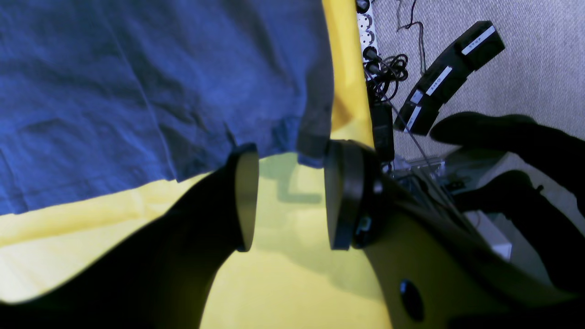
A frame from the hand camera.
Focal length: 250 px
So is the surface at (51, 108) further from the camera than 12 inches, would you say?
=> no
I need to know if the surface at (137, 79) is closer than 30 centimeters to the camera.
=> yes
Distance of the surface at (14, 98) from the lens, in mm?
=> 149 millimeters
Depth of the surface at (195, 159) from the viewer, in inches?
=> 6.3 inches
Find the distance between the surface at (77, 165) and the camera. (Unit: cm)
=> 17.7 centimeters
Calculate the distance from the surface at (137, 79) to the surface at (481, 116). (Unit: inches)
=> 41.8 inches
